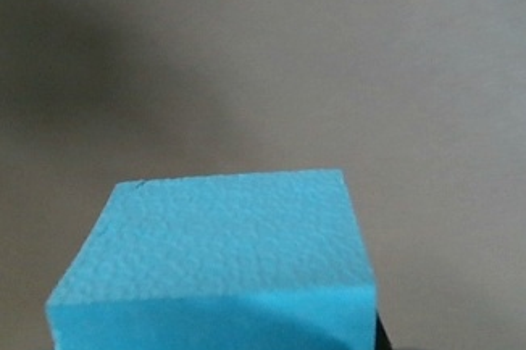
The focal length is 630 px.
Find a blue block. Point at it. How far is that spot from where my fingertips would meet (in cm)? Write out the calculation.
Where the fingertips would meet: pixel (233, 310), depth ≈ 16.4 cm
Blue block: pixel (212, 310), depth ≈ 11.0 cm
Forward = object depth - fingertip depth = 11.0 - 16.4 = -5.4 cm
Right of the fingertips ≈ 0.0 cm
Down from the fingertips ≈ -2.0 cm
Straight-line distance = √(forward² + right² + down²) = √((-5.4)² + 0.0² + (-2.0)²) = 5.8 cm
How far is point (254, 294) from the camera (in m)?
0.109
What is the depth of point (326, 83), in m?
0.350
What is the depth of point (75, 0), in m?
0.354
